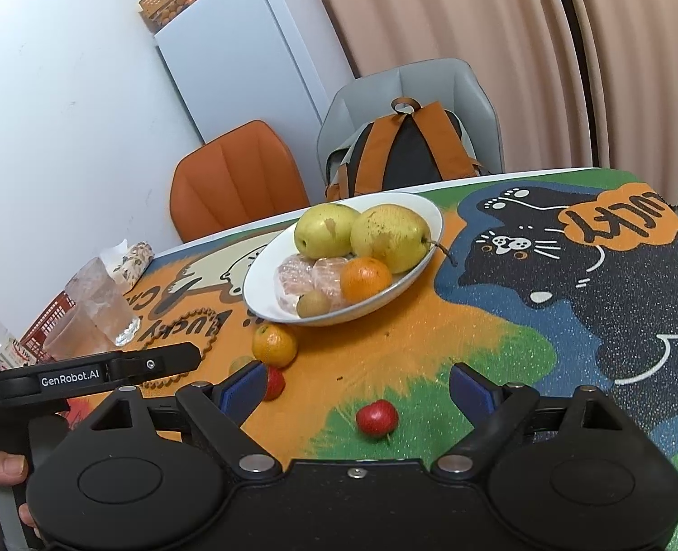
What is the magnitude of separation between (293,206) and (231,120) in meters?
0.422

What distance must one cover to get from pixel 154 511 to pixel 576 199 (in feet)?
1.368

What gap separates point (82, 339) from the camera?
1.152 feet

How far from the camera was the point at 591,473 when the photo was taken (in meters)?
0.041

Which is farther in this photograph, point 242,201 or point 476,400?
point 242,201

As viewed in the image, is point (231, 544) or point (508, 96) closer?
point (231, 544)

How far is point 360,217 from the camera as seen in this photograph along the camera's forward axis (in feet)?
0.989

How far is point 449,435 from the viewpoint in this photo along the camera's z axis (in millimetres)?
177

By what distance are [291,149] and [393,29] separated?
2.360ft

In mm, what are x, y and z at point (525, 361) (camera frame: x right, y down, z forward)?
(123, 56, 194)

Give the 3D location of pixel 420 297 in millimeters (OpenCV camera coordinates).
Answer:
(70, 19, 284)

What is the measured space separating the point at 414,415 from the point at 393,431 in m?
0.016

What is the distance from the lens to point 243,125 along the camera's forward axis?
1.083 metres

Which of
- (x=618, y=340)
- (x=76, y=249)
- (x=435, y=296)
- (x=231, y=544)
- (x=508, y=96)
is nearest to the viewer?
(x=231, y=544)

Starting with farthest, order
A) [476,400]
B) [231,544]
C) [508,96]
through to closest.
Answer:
[508,96] > [476,400] > [231,544]

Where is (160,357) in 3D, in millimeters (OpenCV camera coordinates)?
(-112, 50, 186)

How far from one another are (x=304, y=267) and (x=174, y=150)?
3.489 ft

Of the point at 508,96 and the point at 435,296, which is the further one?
the point at 508,96

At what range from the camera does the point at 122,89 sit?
873 millimetres

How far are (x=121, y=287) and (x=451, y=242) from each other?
2.136 feet

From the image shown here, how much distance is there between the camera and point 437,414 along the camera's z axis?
192 mm

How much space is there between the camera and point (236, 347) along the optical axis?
0.328m

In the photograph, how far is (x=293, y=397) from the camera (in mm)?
249
